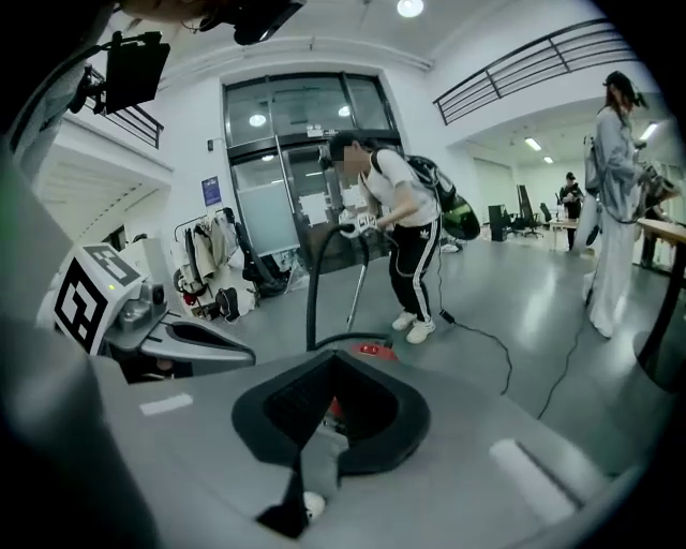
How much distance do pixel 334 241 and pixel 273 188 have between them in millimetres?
1501

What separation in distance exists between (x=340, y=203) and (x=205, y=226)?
7.626 ft

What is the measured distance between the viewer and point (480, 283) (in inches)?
58.96

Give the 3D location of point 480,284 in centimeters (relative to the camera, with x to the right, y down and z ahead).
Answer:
(157.0, 16.7, 147.7)

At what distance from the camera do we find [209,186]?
2.03 meters

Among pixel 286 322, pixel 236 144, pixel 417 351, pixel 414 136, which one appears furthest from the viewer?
pixel 414 136

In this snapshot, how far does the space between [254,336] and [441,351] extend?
1.74m

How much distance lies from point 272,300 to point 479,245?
13.398ft

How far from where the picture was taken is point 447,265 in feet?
7.14

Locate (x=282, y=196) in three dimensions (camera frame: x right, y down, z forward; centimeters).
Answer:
(-103.9, -131.4, 268.3)

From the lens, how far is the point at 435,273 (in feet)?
6.55

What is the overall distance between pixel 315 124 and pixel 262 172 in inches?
56.51

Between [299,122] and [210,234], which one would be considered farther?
[299,122]

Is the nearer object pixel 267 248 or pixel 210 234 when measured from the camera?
pixel 210 234

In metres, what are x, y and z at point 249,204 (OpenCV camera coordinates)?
(-1.627, -1.172, 2.565)

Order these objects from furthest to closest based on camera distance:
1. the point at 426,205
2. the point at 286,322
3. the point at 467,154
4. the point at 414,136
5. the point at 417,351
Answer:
the point at 467,154, the point at 414,136, the point at 286,322, the point at 417,351, the point at 426,205

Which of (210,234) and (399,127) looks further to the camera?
(399,127)

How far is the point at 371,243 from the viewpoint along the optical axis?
3244mm

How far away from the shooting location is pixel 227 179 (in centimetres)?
214.5

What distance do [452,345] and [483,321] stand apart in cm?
39.3

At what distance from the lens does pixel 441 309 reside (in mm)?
1299

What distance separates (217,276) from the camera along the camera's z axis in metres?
2.07

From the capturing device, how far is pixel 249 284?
228.7 cm
